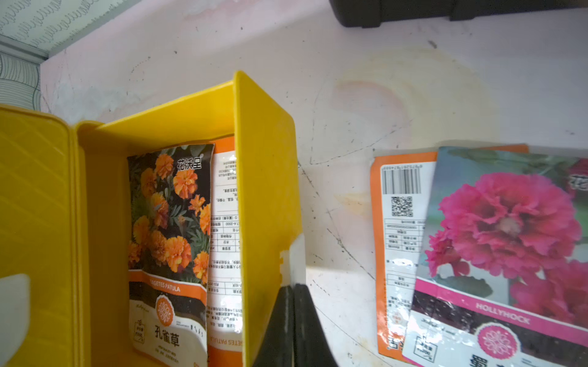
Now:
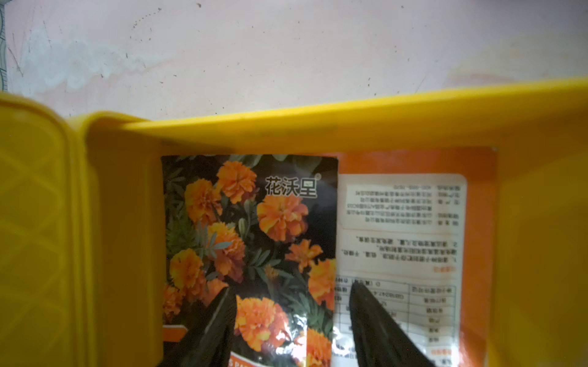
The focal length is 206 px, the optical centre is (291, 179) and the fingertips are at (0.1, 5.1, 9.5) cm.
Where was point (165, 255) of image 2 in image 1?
[130, 222]
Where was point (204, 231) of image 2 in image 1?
[149, 200]
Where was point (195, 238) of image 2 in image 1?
[146, 207]
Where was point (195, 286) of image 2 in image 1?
[146, 239]
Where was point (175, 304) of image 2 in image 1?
[136, 255]
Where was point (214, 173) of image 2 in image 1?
[154, 163]
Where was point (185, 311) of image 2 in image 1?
[141, 258]
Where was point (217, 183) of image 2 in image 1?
[155, 169]
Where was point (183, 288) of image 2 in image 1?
[141, 243]
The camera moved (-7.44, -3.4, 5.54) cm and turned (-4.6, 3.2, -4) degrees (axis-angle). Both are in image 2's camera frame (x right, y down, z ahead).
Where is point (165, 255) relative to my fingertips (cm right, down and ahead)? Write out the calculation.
Match in image 1: (130, 222)
Lens distortion: small
Without the rotation = (130, 222) rotated by (4.6, -3.2, 4) degrees = (110, 195)
Disparity in y = 195 - 255 = -60 px
Pixels from centre = 195 - 179 = 16 px
Depth = (focal length × move down - pixels from centre × move ahead) / disparity = (206 × (-3.4) - 16 × 5.54) / (-60) = (-700.4 - 88.64) / (-60) = -789.04 / (-60) = 13.2 cm
Right of the camera ≈ -8.1 cm
Down from the camera ≈ 4.6 cm
Offset = (right, down, depth) - fingertips = (-8.1, 4.6, 13.2) - (0.1, 5.1, 9.5) = (-8.2, -0.5, 3.7) cm
If I closed now, would that point be between the fingertips? no
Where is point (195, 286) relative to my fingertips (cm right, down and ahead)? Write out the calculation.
Match in image 1: (146, 239)
Lens distortion: small
Without the rotation = (146, 239) rotated by (4.6, -3.2, 4) degrees = (128, 213)
Disparity in y = 213 - 286 = -73 px
Pixels from centre = 213 - 179 = 34 px
Depth = (focal length × move down - pixels from centre × move ahead) / disparity = (206 × (-3.4) - 34 × 5.54) / (-73) = (-700.4 - 188.36) / (-73) = -888.76 / (-73) = 12.2 cm
Right of the camera ≈ -5.7 cm
Down from the camera ≈ 5.9 cm
Offset = (right, down, depth) - fingertips = (-5.7, 5.9, 12.2) - (0.1, 5.1, 9.5) = (-5.8, 0.8, 2.7) cm
If I closed now, would that point be between the fingertips? no
